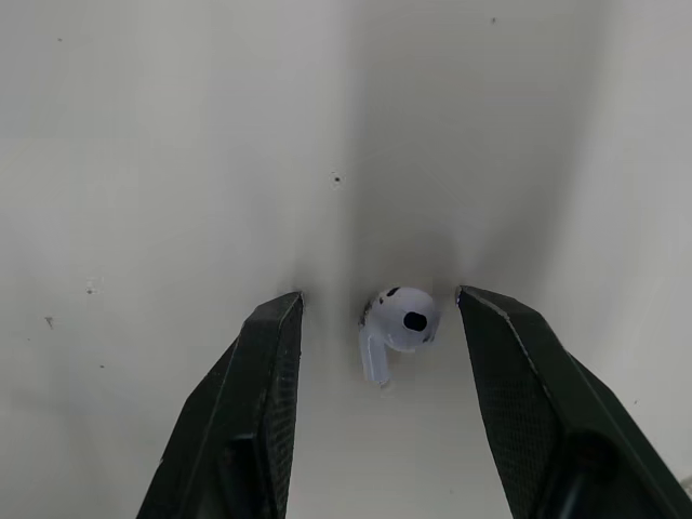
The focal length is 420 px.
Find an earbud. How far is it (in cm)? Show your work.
Location: (399, 323)
Opposite edges: (361, 357), (430, 294)
Size in pixels = √((430 - 361)² + (357 - 294)²) = 93 px
Actual size ≈ 2.4 cm
Depth = focal length · actual size / size in pixels = 420 · 2.4 / 93 = 10.8 cm
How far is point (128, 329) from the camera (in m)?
0.11
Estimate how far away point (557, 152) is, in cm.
9.2
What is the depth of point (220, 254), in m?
0.10
